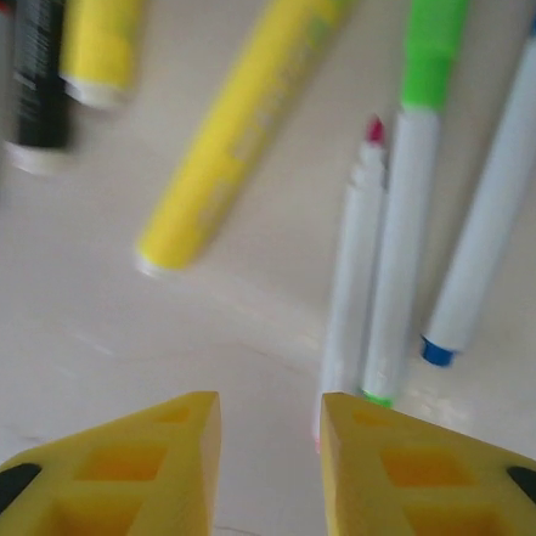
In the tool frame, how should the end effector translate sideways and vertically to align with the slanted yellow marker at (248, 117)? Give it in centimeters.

Left: 0.5 centimeters, then up: 4.9 centimeters.

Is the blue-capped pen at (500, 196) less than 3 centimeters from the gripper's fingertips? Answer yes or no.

No.

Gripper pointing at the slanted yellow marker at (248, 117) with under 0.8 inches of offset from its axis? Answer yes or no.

No.

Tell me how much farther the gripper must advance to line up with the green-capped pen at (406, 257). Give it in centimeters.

3.3 centimeters.

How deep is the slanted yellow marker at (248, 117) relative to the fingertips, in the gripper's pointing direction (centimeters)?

4.3 centimeters.

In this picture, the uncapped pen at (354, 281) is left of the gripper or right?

Right.

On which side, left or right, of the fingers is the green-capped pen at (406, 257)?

Right.

